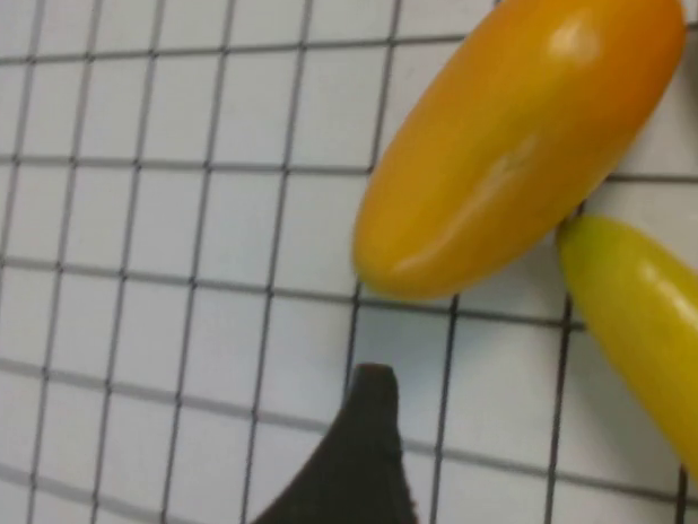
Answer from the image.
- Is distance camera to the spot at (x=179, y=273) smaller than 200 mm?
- no
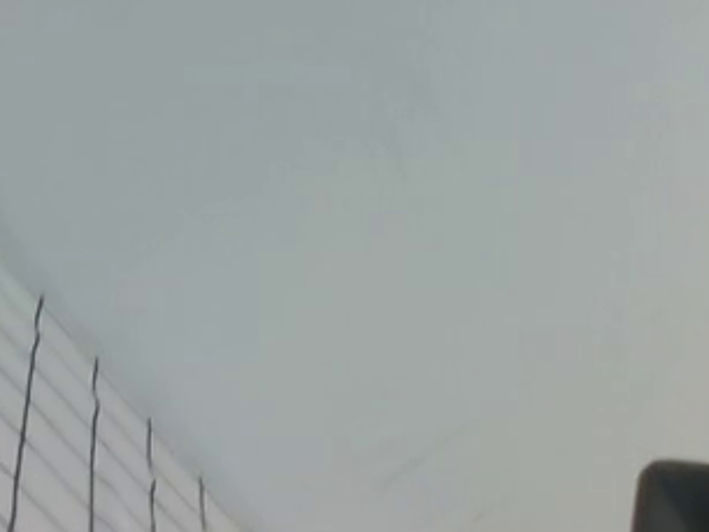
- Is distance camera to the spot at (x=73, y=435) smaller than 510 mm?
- no
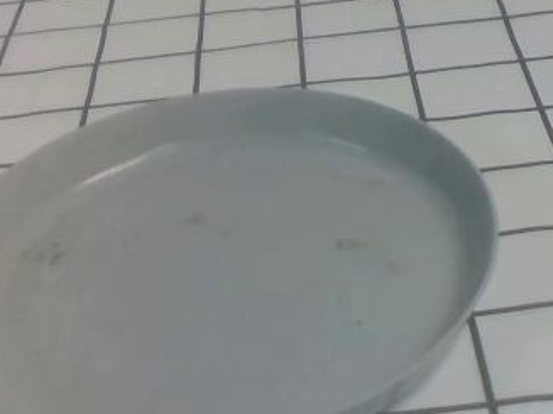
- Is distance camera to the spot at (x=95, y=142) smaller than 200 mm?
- no
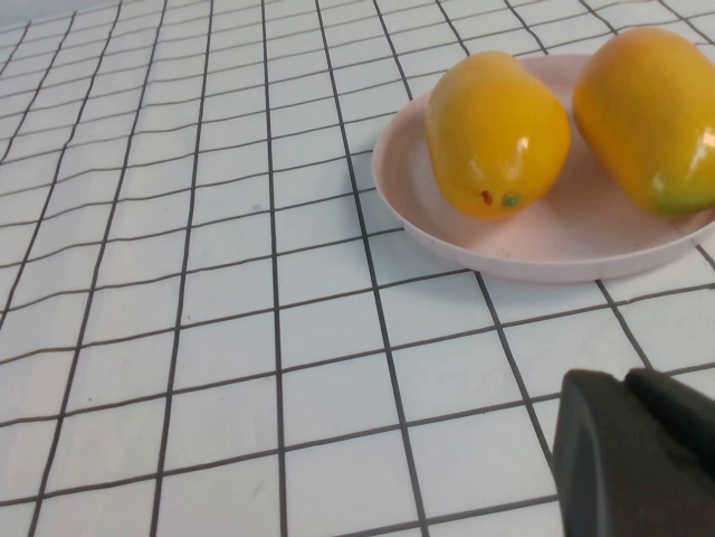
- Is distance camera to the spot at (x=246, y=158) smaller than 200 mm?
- no
